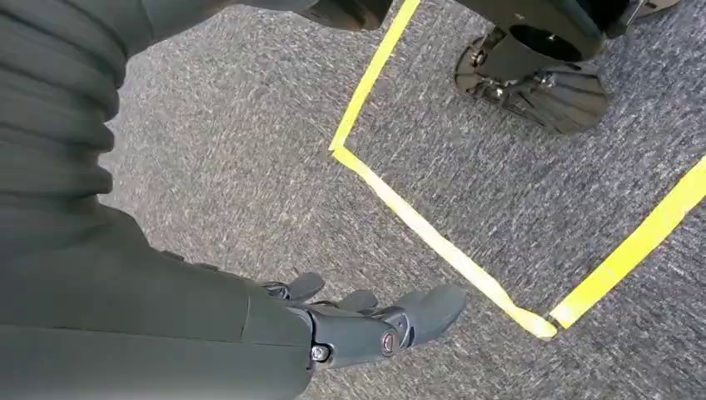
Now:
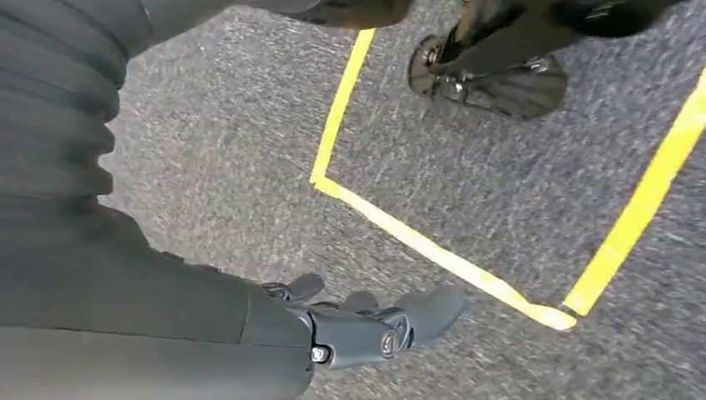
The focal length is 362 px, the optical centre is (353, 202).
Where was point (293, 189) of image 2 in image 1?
[312, 153]
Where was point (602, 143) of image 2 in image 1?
[624, 161]
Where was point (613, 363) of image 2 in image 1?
[584, 379]
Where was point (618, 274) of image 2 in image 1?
[610, 295]
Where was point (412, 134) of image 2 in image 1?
[434, 119]
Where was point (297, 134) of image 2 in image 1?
[324, 100]
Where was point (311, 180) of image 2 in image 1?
[330, 147]
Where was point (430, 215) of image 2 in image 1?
[436, 202]
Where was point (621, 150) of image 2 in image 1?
[643, 171]
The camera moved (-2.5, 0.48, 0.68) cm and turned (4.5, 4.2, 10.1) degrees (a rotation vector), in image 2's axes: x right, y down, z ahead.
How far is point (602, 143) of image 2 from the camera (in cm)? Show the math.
Same point in image 1: (624, 161)
Lens distortion: small
With the camera's turn undone = (624, 161) rotated by (-4.5, -4.2, -10.1) degrees = (574, 149)
Disparity in x = 574 - 602 = -28 px
Pixels from centre = 574 - 353 = 221 px
Depth = (focal length * move right - pixels from centre * move ahead) / disparity = (362 * (-2.5) - 221 * 0.68) / (-28) = (-905 - 150.28) / (-28) = -1055.28 / (-28) = 37.7 cm
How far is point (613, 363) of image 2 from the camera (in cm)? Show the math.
Same point in image 1: (584, 379)
Lens distortion: small
With the camera's turn undone = (584, 379) rotated by (-4.5, -4.2, -10.1) degrees = (585, 365)
Disparity in x = 585 - 613 = -28 px
Pixels from centre = 585 - 353 = 232 px
Depth = (focal length * move right - pixels from centre * move ahead) / disparity = (362 * (-2.5) - 232 * 0.68) / (-28) = (-905 - 157.76) / (-28) = -1062.76 / (-28) = 38.0 cm
